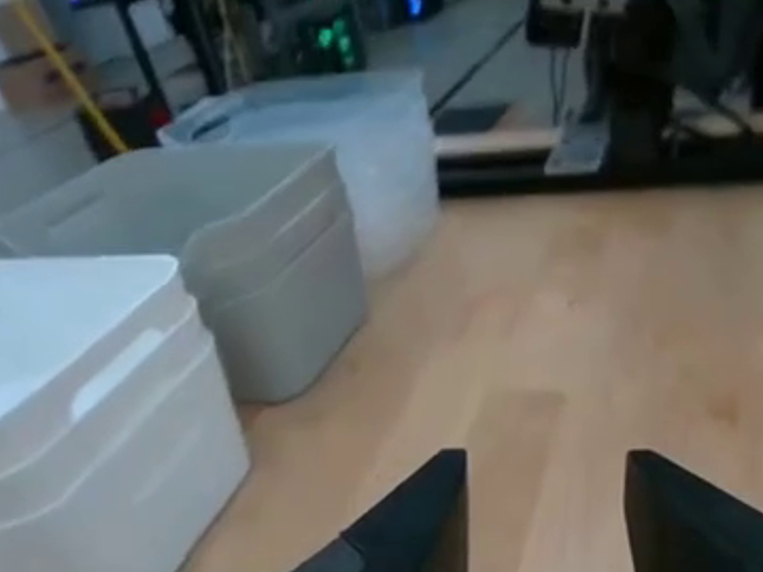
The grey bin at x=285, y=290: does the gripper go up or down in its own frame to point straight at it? down
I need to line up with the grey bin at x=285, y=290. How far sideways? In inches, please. left 5.0 inches
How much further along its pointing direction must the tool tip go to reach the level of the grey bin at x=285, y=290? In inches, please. 12.2 inches
